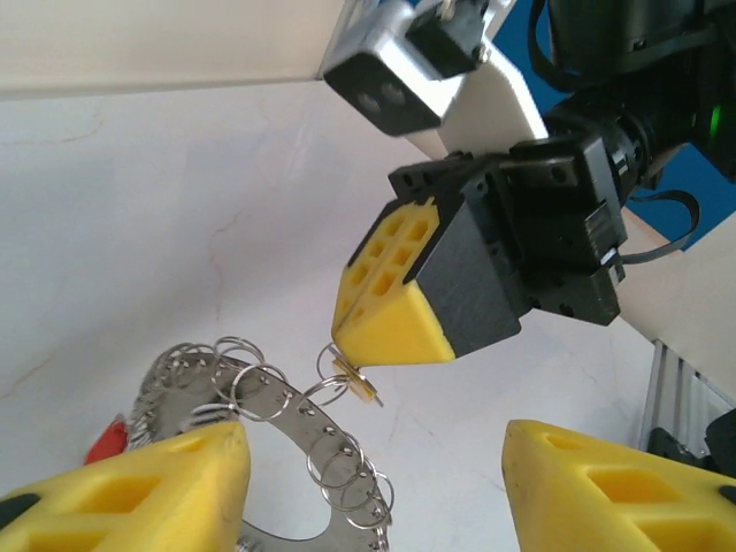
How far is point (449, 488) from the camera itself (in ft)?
1.204

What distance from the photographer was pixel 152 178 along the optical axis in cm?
45.7

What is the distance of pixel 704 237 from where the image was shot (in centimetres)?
62.5

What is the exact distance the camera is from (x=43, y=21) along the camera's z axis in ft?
1.478

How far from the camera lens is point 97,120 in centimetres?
47.8

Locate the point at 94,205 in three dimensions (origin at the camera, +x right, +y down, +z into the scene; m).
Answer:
(-0.246, -0.063, 0.403)

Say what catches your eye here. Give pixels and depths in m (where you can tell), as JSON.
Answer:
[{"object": "white table", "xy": [173, 230], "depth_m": 0.423}, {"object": "keyring", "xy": [288, 420]}]

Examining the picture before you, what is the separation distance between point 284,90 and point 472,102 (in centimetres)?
61.5

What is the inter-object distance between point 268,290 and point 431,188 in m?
0.280

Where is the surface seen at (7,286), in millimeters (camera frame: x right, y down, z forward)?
(-259, 8, 321)

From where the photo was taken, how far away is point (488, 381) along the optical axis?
0.472 m

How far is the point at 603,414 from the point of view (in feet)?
1.704

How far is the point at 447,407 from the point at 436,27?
353mm

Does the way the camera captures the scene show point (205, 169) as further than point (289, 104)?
No

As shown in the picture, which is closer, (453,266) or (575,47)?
(453,266)

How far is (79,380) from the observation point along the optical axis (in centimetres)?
30.0

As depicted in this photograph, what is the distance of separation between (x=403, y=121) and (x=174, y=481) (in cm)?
14.9

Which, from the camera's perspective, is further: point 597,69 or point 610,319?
point 597,69
